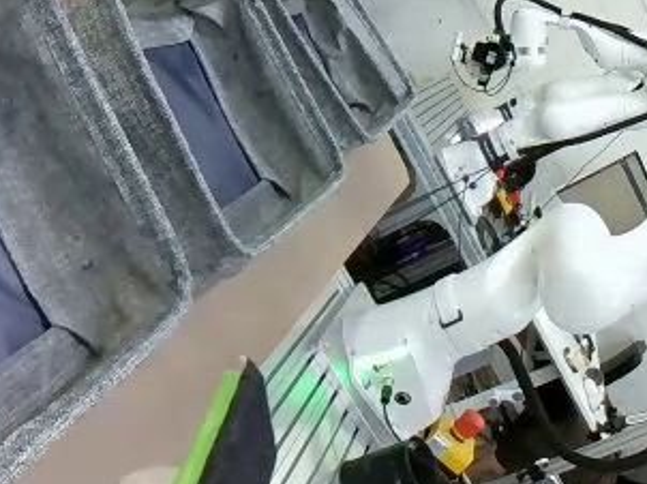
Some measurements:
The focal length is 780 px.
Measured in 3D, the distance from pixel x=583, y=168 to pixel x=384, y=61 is 231.6 centimeters.
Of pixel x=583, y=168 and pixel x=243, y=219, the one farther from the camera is pixel x=583, y=168.
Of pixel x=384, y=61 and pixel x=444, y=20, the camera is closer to pixel x=384, y=61.
